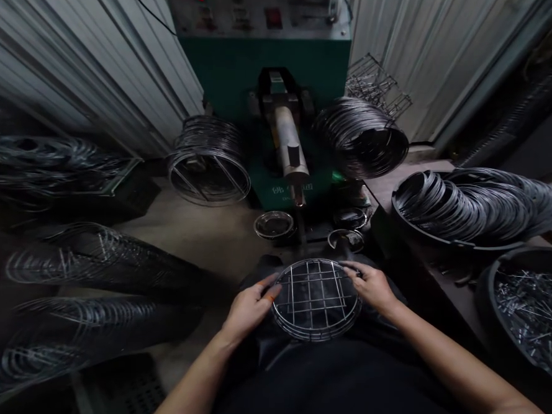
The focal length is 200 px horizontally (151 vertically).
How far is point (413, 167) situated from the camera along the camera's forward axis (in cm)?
73.7

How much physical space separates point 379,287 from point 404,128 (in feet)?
5.100

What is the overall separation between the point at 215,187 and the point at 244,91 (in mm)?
325

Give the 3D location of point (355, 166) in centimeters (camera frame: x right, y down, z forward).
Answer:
(22.2, -15.3, 51.7)

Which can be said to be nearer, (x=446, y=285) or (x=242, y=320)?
(x=242, y=320)

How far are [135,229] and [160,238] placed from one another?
0.585 feet

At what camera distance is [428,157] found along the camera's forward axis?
140.2 cm

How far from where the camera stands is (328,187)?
882 mm

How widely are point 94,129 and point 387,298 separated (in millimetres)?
1636

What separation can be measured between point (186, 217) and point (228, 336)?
1.153 m

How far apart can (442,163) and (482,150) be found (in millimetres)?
910

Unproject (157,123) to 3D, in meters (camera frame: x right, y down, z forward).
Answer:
(-0.585, -0.571, 1.194)

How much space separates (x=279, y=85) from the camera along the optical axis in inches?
17.21

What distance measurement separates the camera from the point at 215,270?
1.102 metres

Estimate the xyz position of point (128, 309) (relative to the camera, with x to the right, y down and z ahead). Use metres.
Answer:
(-0.382, 0.367, 0.639)

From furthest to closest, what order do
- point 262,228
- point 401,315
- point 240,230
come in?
point 240,230, point 262,228, point 401,315

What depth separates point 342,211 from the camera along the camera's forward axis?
3.391ft

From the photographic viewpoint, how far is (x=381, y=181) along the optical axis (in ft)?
2.350

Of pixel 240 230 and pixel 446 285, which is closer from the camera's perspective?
pixel 446 285

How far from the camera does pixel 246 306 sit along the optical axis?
32.7 centimetres

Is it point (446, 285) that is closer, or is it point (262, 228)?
point (446, 285)

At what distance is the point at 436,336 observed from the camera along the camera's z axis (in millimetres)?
244

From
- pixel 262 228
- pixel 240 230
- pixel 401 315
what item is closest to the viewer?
pixel 401 315
